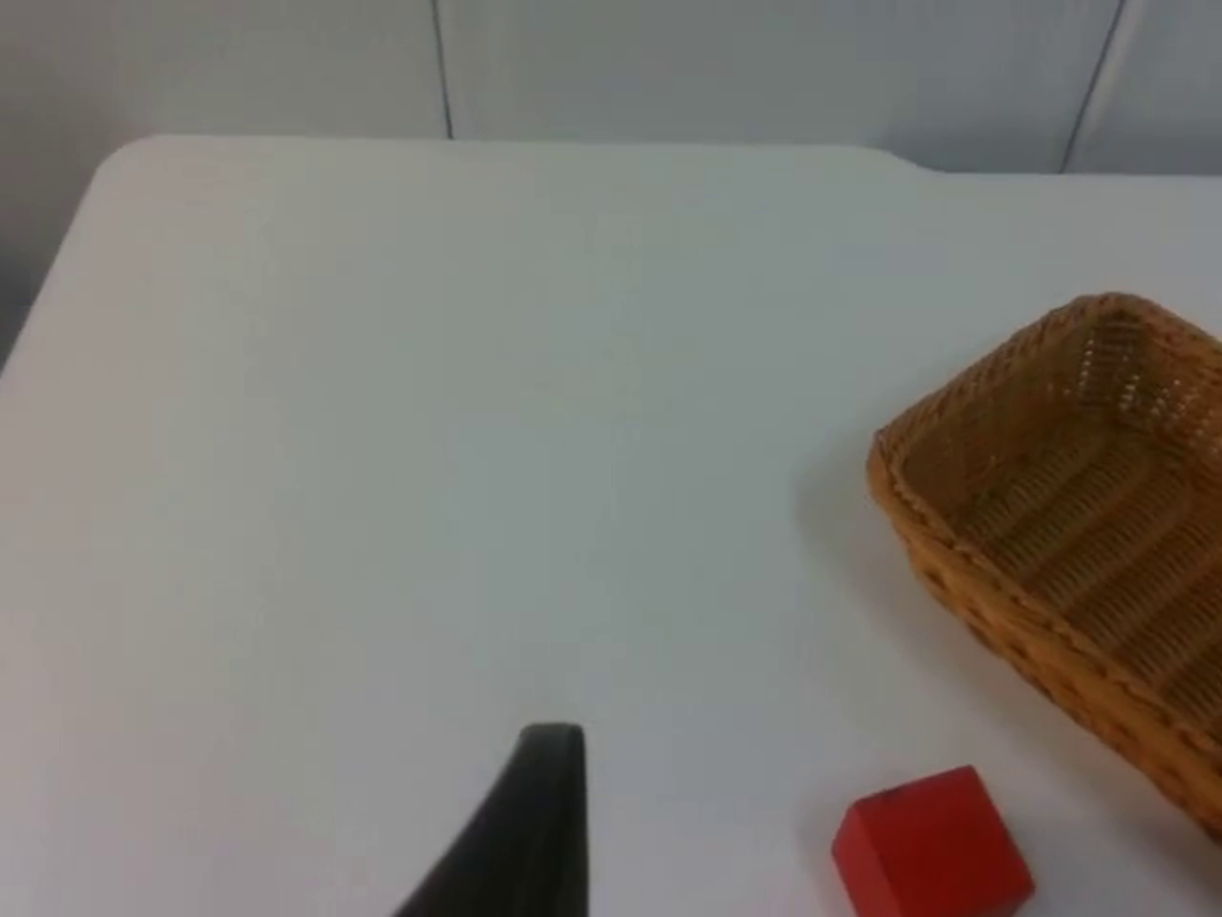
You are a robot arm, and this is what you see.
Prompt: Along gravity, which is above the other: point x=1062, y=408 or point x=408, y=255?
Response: point x=1062, y=408

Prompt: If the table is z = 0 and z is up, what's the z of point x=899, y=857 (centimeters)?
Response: about 4.7 centimetres

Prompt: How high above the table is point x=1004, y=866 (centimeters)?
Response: about 4.7 centimetres

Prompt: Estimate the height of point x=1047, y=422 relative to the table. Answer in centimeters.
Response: about 1.9 centimetres

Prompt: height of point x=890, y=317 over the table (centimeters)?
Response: about 0.0 centimetres

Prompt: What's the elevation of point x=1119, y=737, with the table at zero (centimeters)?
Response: about 1.6 centimetres

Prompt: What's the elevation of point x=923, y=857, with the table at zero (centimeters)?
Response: about 4.7 centimetres

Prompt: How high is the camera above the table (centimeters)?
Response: about 44.3 centimetres

